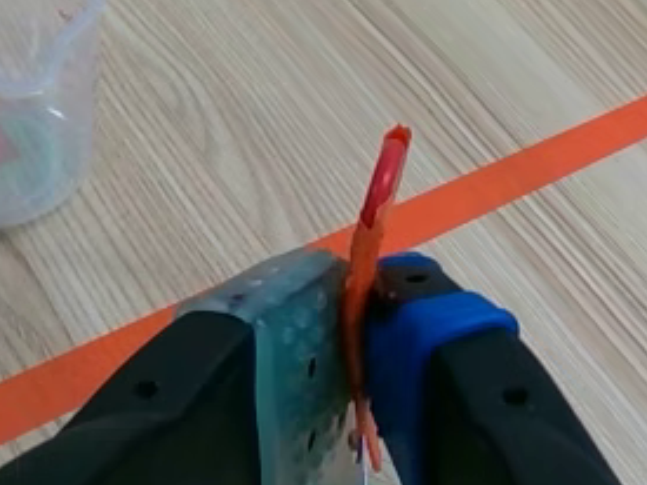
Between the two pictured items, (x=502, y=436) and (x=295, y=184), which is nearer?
(x=502, y=436)

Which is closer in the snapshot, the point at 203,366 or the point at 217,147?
the point at 203,366

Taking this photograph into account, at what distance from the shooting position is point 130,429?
0.276 feet

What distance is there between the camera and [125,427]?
3.33 inches

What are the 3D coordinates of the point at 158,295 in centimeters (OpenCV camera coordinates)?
(-5.5, 1.8, 32.3)

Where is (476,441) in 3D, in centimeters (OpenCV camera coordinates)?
(1.4, 1.9, 8.5)

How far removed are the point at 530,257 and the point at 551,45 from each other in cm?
12.5

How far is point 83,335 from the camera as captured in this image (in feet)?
1.019

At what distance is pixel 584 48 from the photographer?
1.394 feet

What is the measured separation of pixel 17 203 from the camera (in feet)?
1.036

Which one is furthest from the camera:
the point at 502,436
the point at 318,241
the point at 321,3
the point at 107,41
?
the point at 321,3

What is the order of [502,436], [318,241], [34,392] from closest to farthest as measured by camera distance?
[502,436] < [34,392] < [318,241]

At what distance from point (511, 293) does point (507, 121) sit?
88 mm

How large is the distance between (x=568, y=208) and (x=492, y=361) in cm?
28.2

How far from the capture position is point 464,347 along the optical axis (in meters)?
0.100

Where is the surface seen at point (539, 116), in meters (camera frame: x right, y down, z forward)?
(0.094, -0.055, 0.395)

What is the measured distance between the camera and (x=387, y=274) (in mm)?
122

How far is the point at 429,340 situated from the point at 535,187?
0.916 feet

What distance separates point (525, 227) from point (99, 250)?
6.23 inches

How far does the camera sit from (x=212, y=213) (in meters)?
0.345

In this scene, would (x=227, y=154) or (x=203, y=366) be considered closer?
(x=203, y=366)

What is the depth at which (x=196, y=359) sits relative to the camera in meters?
0.097
